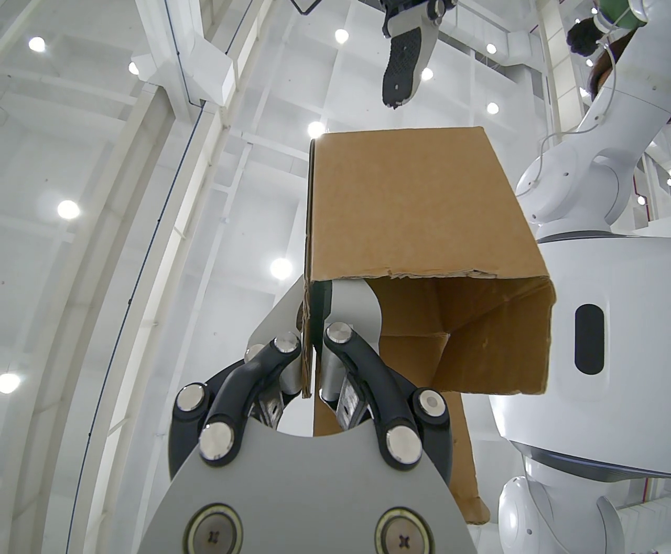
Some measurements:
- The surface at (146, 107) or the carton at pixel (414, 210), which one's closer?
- The nearer one is the carton at pixel (414, 210).
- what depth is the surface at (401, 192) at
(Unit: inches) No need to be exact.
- I'd say 4 in.
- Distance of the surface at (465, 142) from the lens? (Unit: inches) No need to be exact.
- It's about 5 in away.
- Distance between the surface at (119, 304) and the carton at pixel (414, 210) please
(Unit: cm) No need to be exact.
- roughly 384 cm
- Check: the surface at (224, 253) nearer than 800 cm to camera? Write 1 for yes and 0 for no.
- 1
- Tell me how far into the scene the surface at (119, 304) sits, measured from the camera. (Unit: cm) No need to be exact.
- I'd estimate 300 cm.
